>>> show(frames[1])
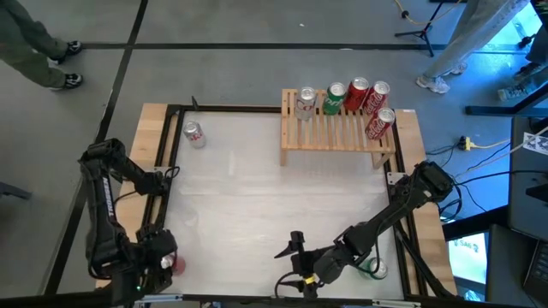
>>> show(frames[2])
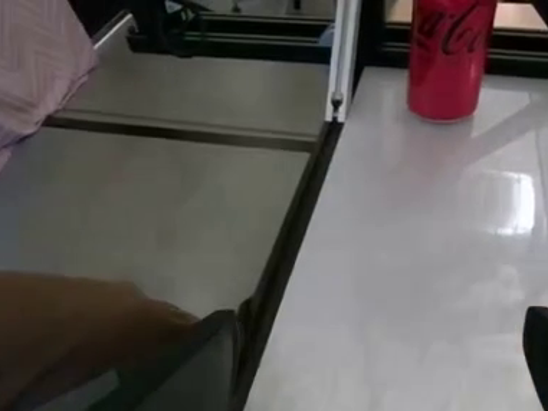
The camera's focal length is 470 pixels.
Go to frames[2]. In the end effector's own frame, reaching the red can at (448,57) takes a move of 7.7 cm to the right, 7.4 cm up and 31.6 cm forward.
